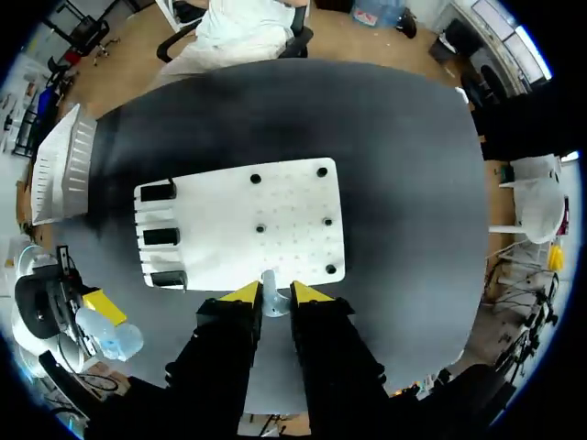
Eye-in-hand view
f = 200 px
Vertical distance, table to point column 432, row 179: 0 inches
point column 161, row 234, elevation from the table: 1 inch
